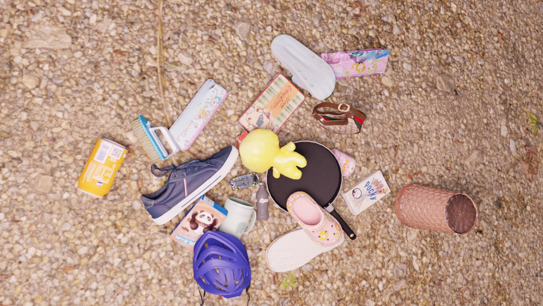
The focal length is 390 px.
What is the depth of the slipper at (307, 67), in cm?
118.5
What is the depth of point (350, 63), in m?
1.196
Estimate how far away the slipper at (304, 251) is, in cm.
117.1
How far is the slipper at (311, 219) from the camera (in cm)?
111.6
